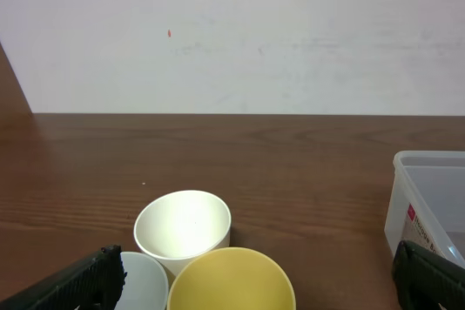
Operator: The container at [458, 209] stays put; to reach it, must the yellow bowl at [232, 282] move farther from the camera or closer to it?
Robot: Farther.
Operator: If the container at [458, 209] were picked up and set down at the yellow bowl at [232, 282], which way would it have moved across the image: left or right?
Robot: Left.
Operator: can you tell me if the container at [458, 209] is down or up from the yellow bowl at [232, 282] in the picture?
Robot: Up.
